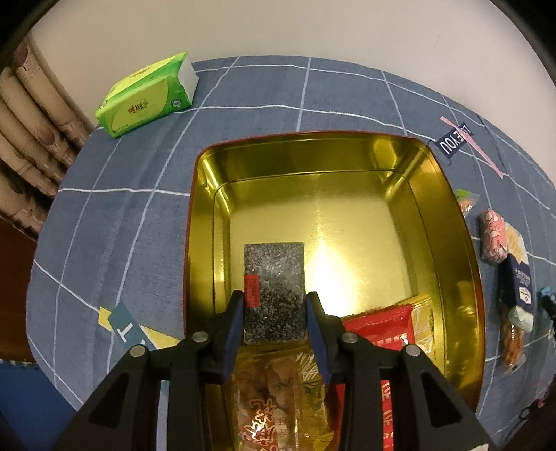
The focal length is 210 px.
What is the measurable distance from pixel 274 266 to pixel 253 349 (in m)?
0.050

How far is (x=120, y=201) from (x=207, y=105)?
0.155 m

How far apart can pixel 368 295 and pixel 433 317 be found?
0.056 meters

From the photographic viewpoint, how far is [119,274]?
0.499ft

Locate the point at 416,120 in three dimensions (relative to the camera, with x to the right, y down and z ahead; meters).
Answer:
(0.184, -0.154, 0.198)

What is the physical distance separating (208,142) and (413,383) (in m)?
0.236

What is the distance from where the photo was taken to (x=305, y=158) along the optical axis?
151 mm

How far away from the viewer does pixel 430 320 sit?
0.114 metres

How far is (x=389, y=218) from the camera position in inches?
6.12

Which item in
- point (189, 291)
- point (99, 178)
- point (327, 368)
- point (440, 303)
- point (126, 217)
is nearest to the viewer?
point (327, 368)

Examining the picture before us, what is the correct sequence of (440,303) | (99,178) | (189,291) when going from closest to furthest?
1. (189,291)
2. (440,303)
3. (99,178)

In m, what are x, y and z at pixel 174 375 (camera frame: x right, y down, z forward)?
(-0.033, 0.045, 0.054)

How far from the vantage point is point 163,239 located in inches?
6.33

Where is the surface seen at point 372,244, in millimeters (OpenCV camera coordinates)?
(74, 4, 149)

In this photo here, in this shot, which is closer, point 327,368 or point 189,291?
point 327,368

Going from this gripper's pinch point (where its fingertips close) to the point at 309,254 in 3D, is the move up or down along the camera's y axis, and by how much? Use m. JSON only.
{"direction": "up", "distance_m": 0.024}

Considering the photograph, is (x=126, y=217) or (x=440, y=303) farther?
(x=126, y=217)

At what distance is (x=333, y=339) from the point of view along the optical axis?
0.250 feet

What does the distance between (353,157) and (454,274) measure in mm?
120

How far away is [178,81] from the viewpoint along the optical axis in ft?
0.590

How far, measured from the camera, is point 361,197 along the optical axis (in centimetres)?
16.2

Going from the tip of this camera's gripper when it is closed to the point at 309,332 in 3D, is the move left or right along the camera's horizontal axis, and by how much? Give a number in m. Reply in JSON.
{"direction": "right", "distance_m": 0.019}

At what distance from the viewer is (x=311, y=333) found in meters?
0.098

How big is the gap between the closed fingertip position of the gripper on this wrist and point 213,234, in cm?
5.9

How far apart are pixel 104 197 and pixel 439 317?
354 millimetres

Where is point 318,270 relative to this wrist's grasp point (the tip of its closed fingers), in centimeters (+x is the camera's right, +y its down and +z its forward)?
(3.1, -1.3, 1.6)

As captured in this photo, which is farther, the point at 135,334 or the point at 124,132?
the point at 124,132
